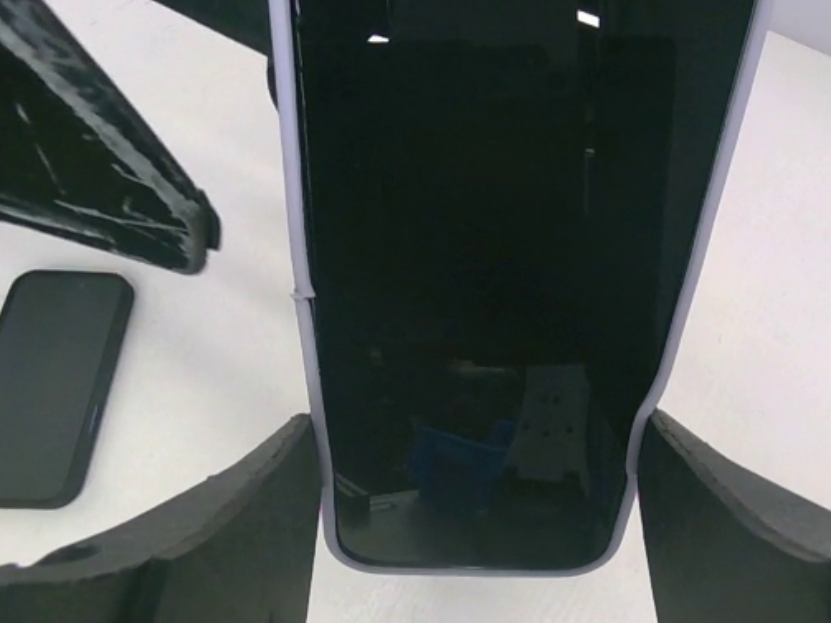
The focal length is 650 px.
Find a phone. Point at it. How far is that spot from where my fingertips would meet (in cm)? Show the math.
Where the fingertips would meet: at (483, 427), depth ≈ 14.9 cm
Phone: at (30, 423), depth ≈ 37.3 cm
Ahead = object depth - fingertip depth = 37.3 - 14.9 = 22.4 cm
Right of the fingertips ≈ -26.7 cm
Down from the fingertips ≈ 2.5 cm
Total distance = sqrt(ahead^2 + right^2 + down^2) = sqrt(22.4^2 + (-26.7)^2 + 2.5^2) = 34.9 cm
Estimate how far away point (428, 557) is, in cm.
16.0
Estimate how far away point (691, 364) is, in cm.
42.4
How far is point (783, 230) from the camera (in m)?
0.47
